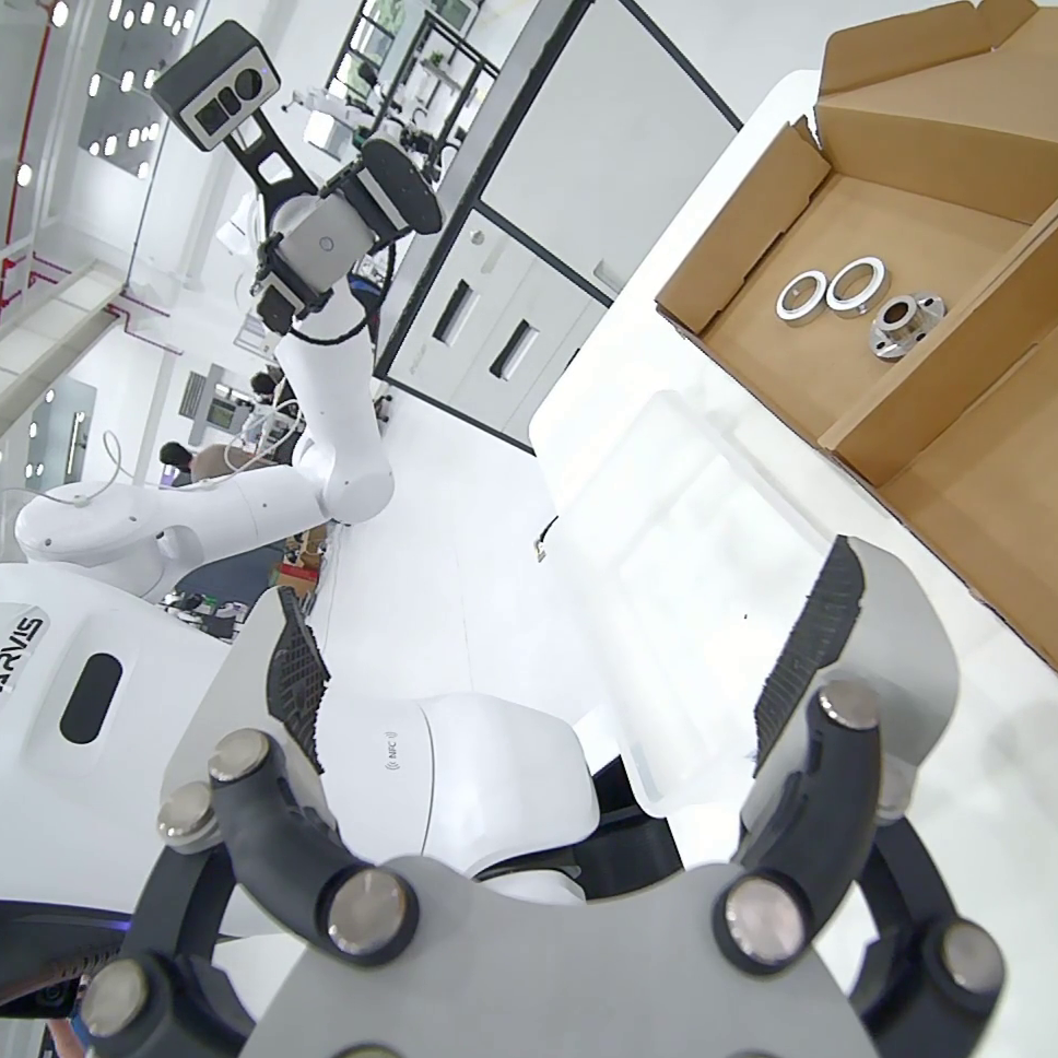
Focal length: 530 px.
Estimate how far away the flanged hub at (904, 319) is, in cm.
36.6
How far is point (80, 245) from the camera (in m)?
4.945
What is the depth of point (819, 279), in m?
0.469
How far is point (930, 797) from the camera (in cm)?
29.2
